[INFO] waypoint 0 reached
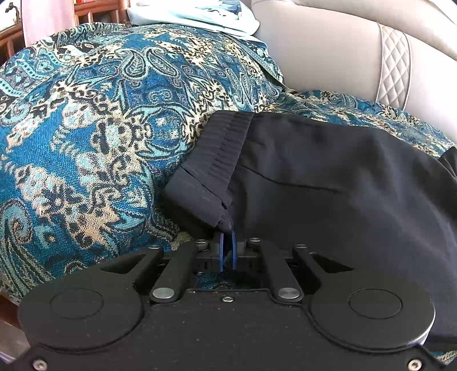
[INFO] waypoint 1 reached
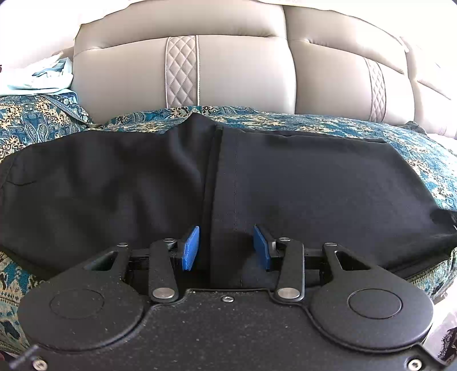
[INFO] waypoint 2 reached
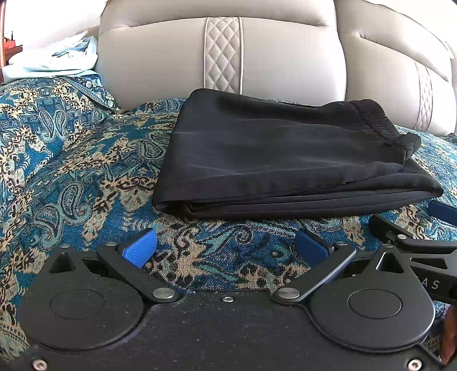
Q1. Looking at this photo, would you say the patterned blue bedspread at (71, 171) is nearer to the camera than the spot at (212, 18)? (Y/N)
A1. Y

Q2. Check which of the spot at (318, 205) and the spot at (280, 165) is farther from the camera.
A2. the spot at (280, 165)

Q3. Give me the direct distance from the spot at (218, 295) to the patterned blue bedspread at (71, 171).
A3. 10.6 inches

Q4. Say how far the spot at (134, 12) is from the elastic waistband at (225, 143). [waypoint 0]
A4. 17.4 inches

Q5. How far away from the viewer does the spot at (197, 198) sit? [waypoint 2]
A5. 6.0 inches

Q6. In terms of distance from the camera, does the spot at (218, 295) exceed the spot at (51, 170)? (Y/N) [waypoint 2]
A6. N

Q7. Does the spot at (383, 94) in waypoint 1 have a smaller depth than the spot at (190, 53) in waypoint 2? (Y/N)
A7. N

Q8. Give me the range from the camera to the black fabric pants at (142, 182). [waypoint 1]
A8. 8.4 inches

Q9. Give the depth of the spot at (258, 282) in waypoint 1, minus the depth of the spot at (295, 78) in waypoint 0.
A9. -12.6 inches

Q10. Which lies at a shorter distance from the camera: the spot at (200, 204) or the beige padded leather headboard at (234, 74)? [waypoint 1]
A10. the spot at (200, 204)

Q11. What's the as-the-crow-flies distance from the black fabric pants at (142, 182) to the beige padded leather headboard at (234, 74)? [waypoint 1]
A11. 17.3 inches

